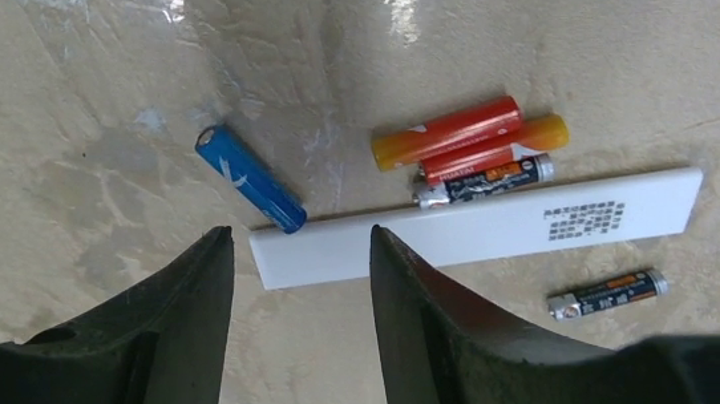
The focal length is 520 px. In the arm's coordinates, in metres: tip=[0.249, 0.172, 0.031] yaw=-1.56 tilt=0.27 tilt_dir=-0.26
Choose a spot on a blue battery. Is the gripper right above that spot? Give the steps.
Blue battery: at (219, 146)
Where the gripper would land: (295, 183)
Gap right in the picture: about -0.022 m
Gap up in the picture: about 0.019 m
Picture right, in the arm's axes = (cos(yaw), sin(yaw)) = (cos(-1.56), sin(-1.56)) = (0.011, -1.000)
Picture up, in the arm's axes = (-sin(yaw), cos(yaw)) = (1.000, 0.011)
Move = gap right * picture right + gap up * picture up = -0.022 * (0.011, -1.000) + 0.019 * (1.000, 0.011) = (0.019, 0.022) m
Target = tip + move = (0.249, 0.172) + (0.019, 0.022) = (0.268, 0.194) m
Length of the move = sqrt(0.019^2 + 0.022^2) = 0.029 m
Lined up (within 0.02 m)? 0.029 >= 0.02, so no
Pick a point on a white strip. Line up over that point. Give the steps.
White strip: at (502, 226)
Where the gripper would land: (295, 183)
Gap right in the picture: about 0.071 m
Gap up in the picture: about -0.019 m
Picture right, in the arm's axes = (cos(yaw), sin(yaw)) = (cos(-1.56), sin(-1.56)) = (0.011, -1.000)
Picture up, in the arm's axes = (-sin(yaw), cos(yaw)) = (1.000, 0.011)
Move = gap right * picture right + gap up * picture up = 0.071 * (0.011, -1.000) + (-0.019) * (1.000, 0.011) = (-0.018, -0.071) m
Target = tip + move = (0.249, 0.172) + (-0.018, -0.071) = (0.231, 0.101) m
Length of the move = sqrt((-0.018)^2 + (-0.071)^2) = 0.073 m
Lined up already (within 0.02 m)? 0.073 >= 0.02, so no
